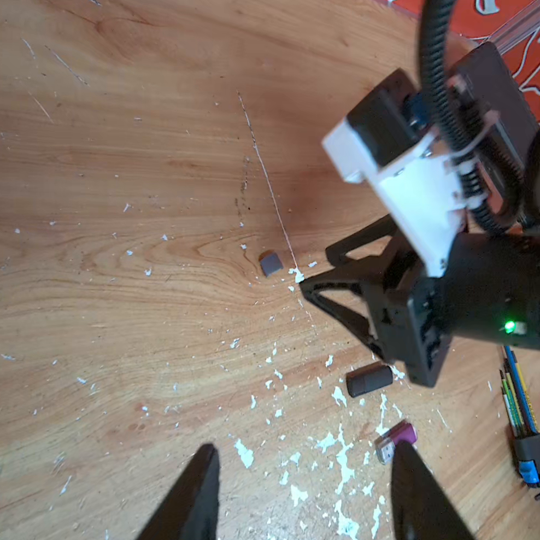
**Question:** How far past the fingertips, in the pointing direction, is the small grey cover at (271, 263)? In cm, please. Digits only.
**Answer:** 21.9

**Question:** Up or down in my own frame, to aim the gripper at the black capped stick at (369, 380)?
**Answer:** down

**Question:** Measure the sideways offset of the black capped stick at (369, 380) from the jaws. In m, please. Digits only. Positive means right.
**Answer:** 0.060

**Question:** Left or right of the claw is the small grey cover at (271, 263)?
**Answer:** left

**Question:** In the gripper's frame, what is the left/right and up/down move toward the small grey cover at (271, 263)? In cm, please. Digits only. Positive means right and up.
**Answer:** (-2.9, -6.5)

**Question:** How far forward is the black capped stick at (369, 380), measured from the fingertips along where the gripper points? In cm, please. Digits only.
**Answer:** 19.4

